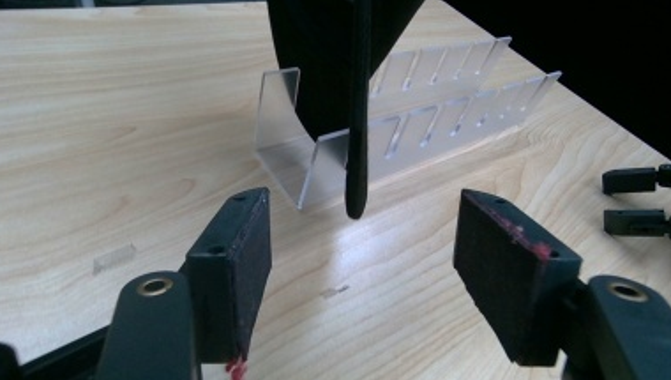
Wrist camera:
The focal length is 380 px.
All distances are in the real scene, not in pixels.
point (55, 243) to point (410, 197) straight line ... 236 mm
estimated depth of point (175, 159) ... 264 mm
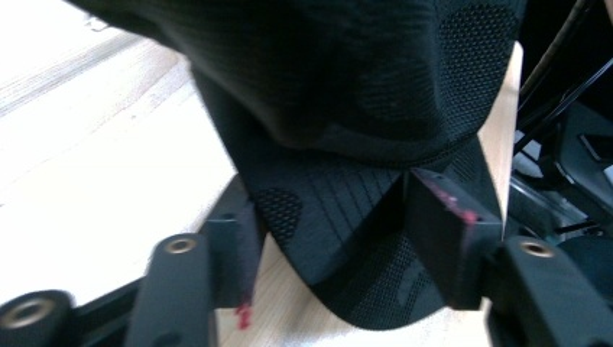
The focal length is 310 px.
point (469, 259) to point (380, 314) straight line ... 72 mm
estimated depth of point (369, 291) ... 128 mm
